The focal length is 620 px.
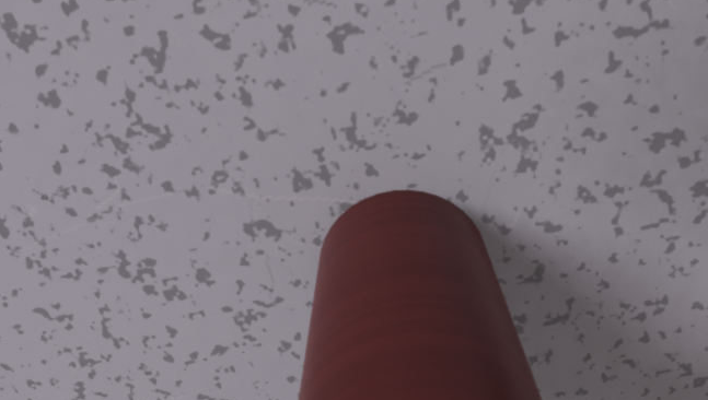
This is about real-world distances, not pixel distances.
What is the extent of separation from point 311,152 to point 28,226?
8.0 cm

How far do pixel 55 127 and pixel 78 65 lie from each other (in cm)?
1.8

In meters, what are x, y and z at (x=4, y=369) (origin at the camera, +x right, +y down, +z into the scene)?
(-0.105, 0.051, 0.188)

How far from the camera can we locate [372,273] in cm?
12.6

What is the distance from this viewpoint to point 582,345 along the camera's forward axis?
0.591 feet

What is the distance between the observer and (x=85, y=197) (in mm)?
164

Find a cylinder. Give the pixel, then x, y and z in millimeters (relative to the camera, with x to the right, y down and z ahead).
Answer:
[414, 342], at (10, 24, 102)

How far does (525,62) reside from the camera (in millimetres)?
148

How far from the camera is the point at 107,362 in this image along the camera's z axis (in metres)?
0.186

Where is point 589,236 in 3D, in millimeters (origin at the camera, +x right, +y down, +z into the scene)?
(63, 10, 166)

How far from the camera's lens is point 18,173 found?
0.162 m

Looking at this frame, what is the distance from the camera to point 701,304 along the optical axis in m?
0.174

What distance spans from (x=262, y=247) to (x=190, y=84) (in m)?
0.047

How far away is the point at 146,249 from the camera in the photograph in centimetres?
17.0
